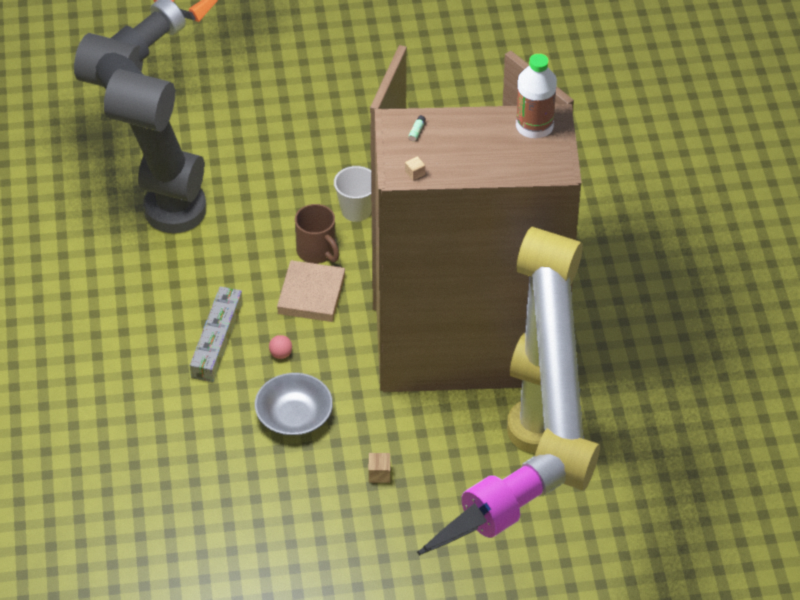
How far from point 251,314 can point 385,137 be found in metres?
0.595

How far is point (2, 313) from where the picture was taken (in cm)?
435.7

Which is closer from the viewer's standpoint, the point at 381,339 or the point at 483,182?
the point at 483,182

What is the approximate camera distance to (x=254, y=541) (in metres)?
4.028

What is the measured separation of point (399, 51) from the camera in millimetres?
4040

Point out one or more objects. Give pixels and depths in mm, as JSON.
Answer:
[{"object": "mug", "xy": [316, 234], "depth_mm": 4373}, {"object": "cup", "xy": [354, 192], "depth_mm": 4527}]

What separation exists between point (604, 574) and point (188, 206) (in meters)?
1.108

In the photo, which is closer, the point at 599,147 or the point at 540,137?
the point at 540,137

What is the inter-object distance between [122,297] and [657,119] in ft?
3.721

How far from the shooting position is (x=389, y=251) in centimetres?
394.5

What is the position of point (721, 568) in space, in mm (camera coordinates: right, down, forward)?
(548, 457, 3994)

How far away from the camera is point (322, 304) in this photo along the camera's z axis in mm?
4341

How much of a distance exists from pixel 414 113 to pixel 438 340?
1.413 ft

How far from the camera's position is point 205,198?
4.502m

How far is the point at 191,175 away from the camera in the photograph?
439.9 cm

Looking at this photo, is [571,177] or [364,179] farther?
[364,179]

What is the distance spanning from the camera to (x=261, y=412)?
4184mm

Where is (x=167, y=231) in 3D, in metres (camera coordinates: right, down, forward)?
(-0.444, -0.131, 4.479)
